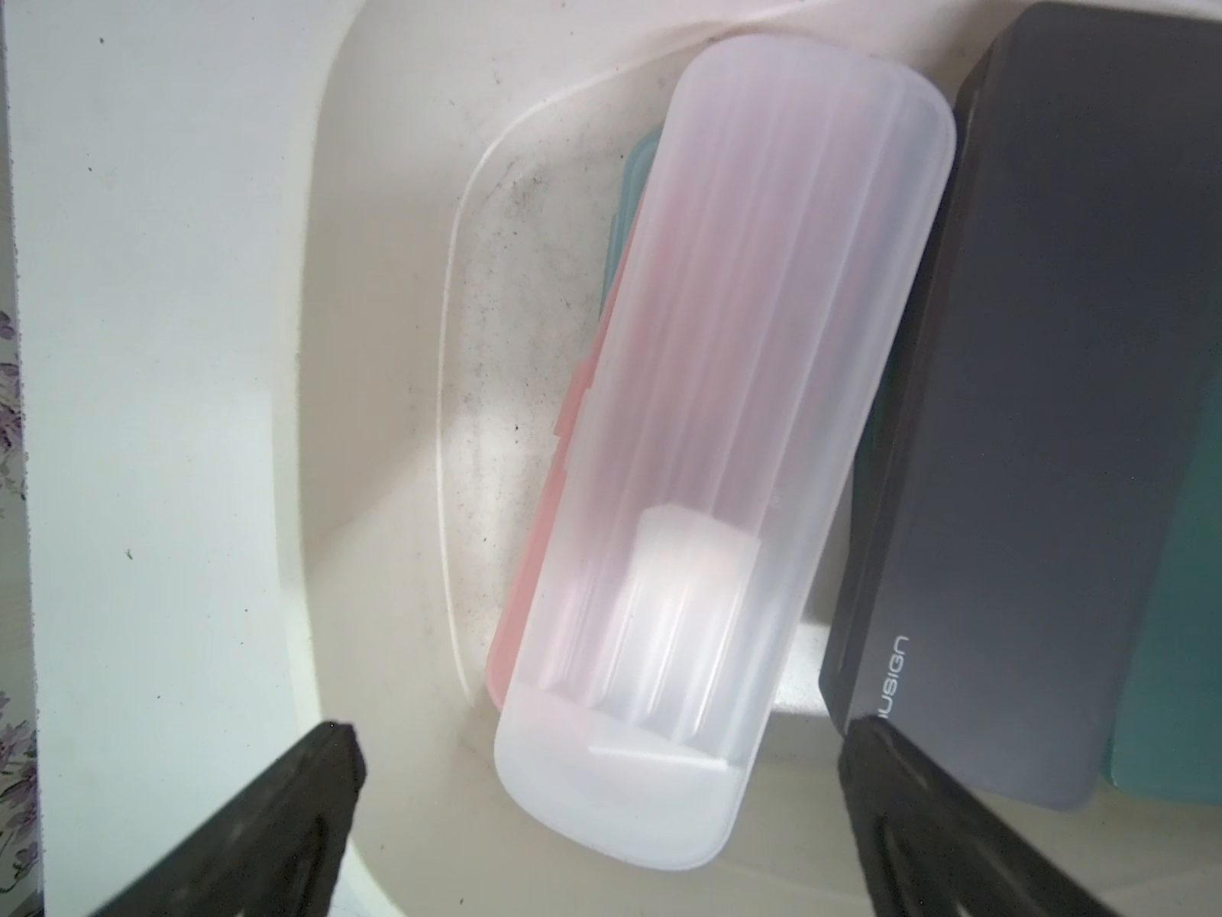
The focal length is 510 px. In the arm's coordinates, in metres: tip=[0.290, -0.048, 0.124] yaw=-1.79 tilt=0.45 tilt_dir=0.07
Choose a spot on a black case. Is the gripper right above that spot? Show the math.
Black case: pixel (1123, 116)
Going straight down, the gripper lands at: (630, 631)
Gap right in the image ≈ 0.129 m
Gap up in the image ≈ 0.130 m
Image right, in the arm's axes = (cos(yaw), sin(yaw)) = (cos(-1.79), sin(-1.79)) = (-0.217, -0.976)
Image up, in the arm's axes = (-sin(yaw), cos(yaw)) = (0.976, -0.217)
Move = gap right · image right + gap up · image up = 0.129 · (-0.217, -0.976) + 0.130 · (0.976, -0.217) = (0.099, -0.154) m
New position = tip + move = (0.290, -0.048) + (0.099, -0.154) = (0.389, -0.202) m
Distance to move = √(0.099² + (-0.154)²) = 0.183 m
Lined up (within 0.02 m)? 0.183 ≥ 0.02, so no
